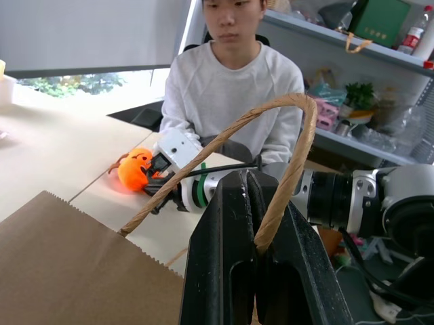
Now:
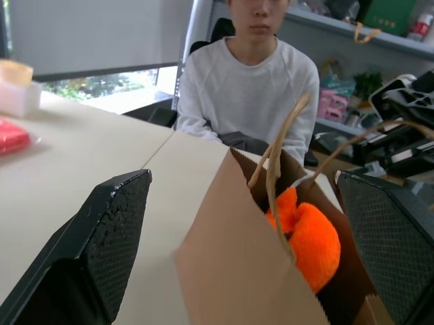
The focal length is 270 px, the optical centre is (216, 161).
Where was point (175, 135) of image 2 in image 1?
[152, 136]
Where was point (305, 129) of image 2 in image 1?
[290, 135]
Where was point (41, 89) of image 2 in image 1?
[15, 83]
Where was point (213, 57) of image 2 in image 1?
[198, 60]
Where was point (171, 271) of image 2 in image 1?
hidden
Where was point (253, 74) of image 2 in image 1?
[237, 78]
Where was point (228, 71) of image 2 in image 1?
[212, 75]
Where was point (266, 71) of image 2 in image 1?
[249, 75]
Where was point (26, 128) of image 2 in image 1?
out of view
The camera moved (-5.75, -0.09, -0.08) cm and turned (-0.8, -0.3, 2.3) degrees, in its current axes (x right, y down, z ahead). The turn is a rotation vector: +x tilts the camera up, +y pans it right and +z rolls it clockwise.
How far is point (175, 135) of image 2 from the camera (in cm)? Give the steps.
Match in image 1: (152, 136)
Lens distortion: small
Corrected for the turn = (152, 136) rotated by (0.8, 0.3, -2.3) degrees = (152, 135)
Disparity in x = 152 − 175 = -23 px
Pixels from centre = 152 − 216 = -64 px
Depth = (focal length × move right − pixels from centre × move ahead) ÷ disparity = (270 × (-5.75) − (-64) × (-0.08)) ÷ (-23) = (-1552.5 − 5.12) ÷ (-23) = -1557.62 ÷ (-23) = 67.7 cm
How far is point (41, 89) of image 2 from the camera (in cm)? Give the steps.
Match in image 1: (15, 83)
Lens distortion: small
Corrected for the turn = (15, 83) rotated by (0.8, 0.3, -2.3) degrees = (13, 87)
Disparity in x = 13 − 41 = -28 px
Pixels from centre = 13 − 216 = -203 px
Depth = (focal length × move right − pixels from centre × move ahead) ÷ disparity = (270 × (-5.75) − (-203) × (-0.08)) ÷ (-28) = (-1552.5 − 16.24) ÷ (-28) = -1568.74 ÷ (-28) = 56.0 cm
